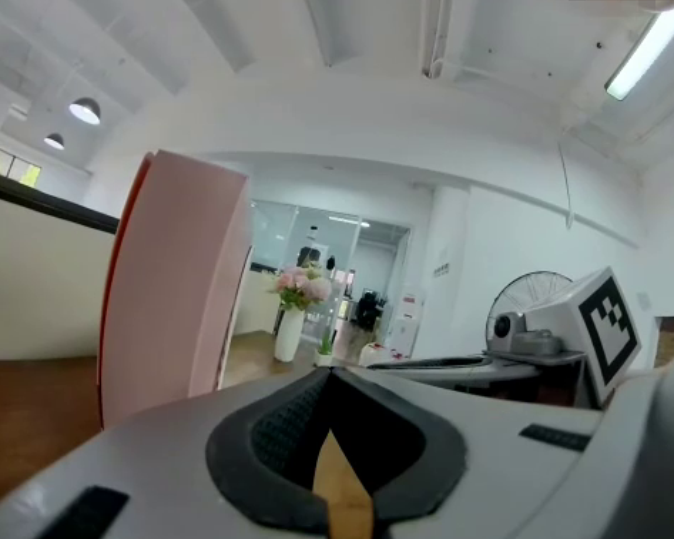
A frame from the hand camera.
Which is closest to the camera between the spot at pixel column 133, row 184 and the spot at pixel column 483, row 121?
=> the spot at pixel column 133, row 184
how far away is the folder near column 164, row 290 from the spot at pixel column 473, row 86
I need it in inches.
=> 110.1in
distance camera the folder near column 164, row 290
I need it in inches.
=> 3.8in
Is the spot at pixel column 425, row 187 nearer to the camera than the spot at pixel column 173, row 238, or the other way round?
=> the spot at pixel column 173, row 238
